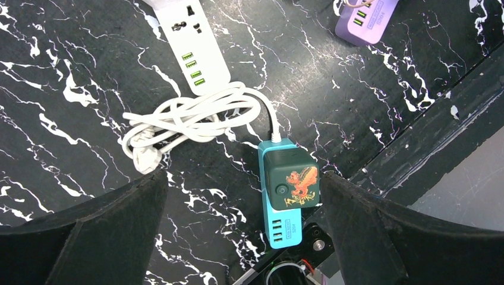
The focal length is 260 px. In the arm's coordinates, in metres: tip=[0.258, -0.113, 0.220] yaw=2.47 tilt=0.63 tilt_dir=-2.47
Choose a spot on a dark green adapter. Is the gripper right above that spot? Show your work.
Dark green adapter: pixel (291, 167)
Where the gripper would land: (222, 125)
Gap right in the image ≈ 0.072 m
Gap up in the image ≈ -0.040 m
Image right, in the arm's axes = (cos(yaw), sin(yaw)) = (cos(2.47), sin(2.47)) = (-0.783, 0.622)
Image up, in the arm's axes = (-sin(yaw), cos(yaw)) = (-0.622, -0.783)
Move = gap right × image right + gap up × image up = 0.072 × (-0.783, 0.622) + (-0.040) × (-0.622, -0.783) = (-0.031, 0.076) m
Goal = tip + move = (0.258, -0.113) + (-0.031, 0.076) = (0.227, -0.037) m
Distance to move = √((-0.031)² + 0.076²) = 0.082 m
Lined up (within 0.02 m)? 0.082 ≥ 0.02, so no
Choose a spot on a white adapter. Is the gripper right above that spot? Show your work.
White adapter: pixel (180, 16)
Where the gripper would land: (222, 125)
Gap right in the image ≈ -0.042 m
Gap up in the image ≈ 0.119 m
Image right, in the arm's axes = (cos(yaw), sin(yaw)) = (cos(2.47), sin(2.47)) = (-0.783, 0.622)
Image up, in the arm's axes = (-sin(yaw), cos(yaw)) = (-0.622, -0.783)
Move = gap right × image right + gap up × image up = -0.042 × (-0.783, 0.622) + 0.119 × (-0.622, -0.783) = (-0.041, -0.119) m
Goal = tip + move = (0.258, -0.113) + (-0.041, -0.119) = (0.217, -0.232) m
Distance to move = √((-0.041)² + (-0.119)²) = 0.126 m
Lined up (within 0.02 m)? 0.126 ≥ 0.02, so no
